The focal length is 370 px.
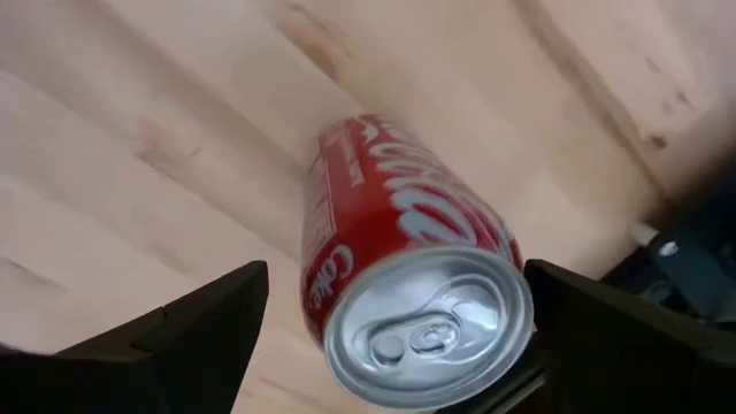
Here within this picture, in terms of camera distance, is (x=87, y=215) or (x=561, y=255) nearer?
(x=87, y=215)

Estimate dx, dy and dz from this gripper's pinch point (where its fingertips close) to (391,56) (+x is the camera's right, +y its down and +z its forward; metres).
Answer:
(0.002, -0.092, 0.071)

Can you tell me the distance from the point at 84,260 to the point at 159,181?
0.066 m

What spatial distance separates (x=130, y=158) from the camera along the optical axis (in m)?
0.184

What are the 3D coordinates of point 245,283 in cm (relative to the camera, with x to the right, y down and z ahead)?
(-2.9, 1.8, 9.0)

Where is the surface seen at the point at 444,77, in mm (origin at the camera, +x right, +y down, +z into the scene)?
(39, -66, 187)

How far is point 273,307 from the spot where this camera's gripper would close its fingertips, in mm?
147

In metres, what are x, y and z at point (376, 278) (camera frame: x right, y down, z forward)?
(0.002, 0.016, 0.086)

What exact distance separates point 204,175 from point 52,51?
3.14 inches

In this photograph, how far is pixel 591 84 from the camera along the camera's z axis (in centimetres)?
19.9

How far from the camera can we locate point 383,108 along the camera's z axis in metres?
0.190

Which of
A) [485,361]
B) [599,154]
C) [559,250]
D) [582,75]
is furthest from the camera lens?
[559,250]

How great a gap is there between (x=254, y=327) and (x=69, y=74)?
15.2 cm

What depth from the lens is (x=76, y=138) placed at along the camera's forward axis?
177mm

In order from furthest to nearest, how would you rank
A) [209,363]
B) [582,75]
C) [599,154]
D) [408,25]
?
[599,154] > [582,75] > [408,25] > [209,363]

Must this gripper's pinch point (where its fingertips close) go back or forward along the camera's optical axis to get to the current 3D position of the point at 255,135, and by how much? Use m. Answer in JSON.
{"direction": "forward", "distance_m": 0.078}

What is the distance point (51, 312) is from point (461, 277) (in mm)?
243

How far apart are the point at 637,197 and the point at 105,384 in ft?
0.909

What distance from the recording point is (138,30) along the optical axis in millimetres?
162

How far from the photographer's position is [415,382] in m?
0.100

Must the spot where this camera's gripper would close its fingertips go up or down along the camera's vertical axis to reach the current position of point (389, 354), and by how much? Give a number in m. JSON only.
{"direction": "down", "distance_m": 0.019}

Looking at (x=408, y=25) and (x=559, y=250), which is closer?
(x=408, y=25)

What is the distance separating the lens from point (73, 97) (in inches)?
6.66

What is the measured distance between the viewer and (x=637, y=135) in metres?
0.215

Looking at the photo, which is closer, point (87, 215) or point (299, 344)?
point (87, 215)

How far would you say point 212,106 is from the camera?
0.586 feet

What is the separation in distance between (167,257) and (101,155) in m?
0.062
